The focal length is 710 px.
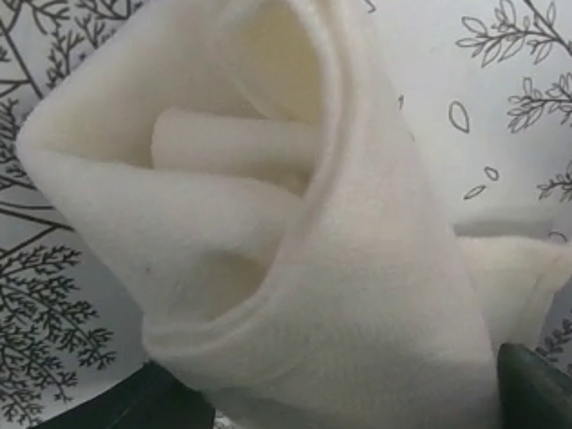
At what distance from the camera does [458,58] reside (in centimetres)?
13.5

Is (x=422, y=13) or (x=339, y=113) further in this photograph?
(x=422, y=13)

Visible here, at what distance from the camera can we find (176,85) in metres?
0.113

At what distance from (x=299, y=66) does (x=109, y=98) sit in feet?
0.095

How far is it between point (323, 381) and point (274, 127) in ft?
0.140

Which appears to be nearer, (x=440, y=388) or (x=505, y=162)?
(x=440, y=388)

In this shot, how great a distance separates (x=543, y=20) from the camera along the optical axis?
13.6 centimetres

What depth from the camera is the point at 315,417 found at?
12.4 cm

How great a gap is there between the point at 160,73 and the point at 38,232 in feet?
0.119

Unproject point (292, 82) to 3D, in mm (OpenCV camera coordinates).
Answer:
(1, -20, 109)

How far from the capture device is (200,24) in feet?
0.355

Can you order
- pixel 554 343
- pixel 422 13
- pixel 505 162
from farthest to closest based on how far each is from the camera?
pixel 554 343 > pixel 505 162 > pixel 422 13

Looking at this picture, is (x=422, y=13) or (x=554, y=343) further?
(x=554, y=343)

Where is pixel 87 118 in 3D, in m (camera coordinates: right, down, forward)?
(-0.029, -0.014, 0.111)

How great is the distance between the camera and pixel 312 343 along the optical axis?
0.113 meters

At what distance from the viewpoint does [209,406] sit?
5.64 inches

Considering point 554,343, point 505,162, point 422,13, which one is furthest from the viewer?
point 554,343

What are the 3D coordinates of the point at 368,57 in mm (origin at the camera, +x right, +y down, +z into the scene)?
(12, -23, 105)

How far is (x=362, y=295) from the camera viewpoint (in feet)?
0.360

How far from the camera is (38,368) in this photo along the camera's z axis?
0.140m

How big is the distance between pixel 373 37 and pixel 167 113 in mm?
39

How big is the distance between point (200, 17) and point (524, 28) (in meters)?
0.065

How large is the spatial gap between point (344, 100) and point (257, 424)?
6.0 cm
